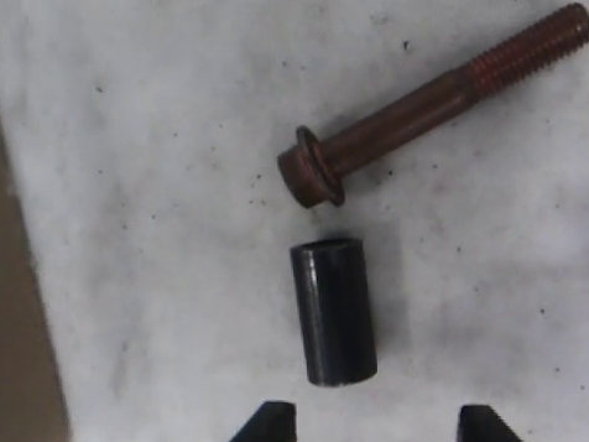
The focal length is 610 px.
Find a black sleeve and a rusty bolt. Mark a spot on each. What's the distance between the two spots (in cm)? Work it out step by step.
Black sleeve: at (334, 310), depth ≈ 14.3 cm
Rusty bolt: at (429, 104), depth ≈ 13.6 cm
Difference in the image plane ≈ 5.1 cm
Depth difference = 14.3 - 13.6 = 0.7 cm
Distance = sqrt(difference in the image plane^2 + depth difference^2) = sqrt(5.1^2 + 0.7^2) = 5.1 cm
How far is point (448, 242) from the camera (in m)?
0.15
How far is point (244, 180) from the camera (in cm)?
15.7
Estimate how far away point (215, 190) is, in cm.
15.9
